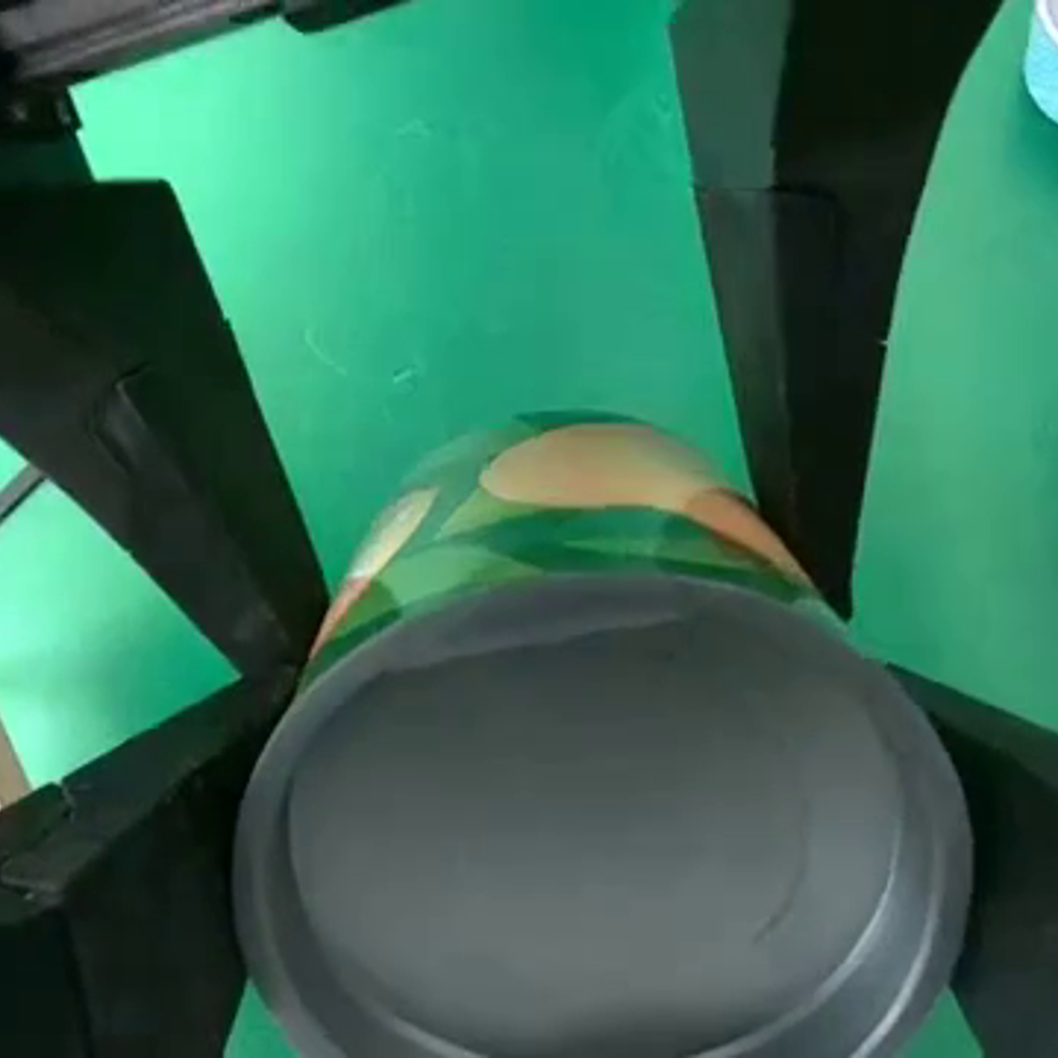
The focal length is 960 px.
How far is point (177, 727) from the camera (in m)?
0.086
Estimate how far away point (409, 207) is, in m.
0.389
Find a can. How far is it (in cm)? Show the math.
Pixel: (609, 836)
Edge pixels: (274, 734), (936, 734)
Apparent span = 936 - 274 = 662 px
True span ≈ 5.6 cm
Distance from the camera = focal length · true span / apparent span = 960 · 5.6 / 662 = 8.1 cm
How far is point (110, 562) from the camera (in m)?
0.404
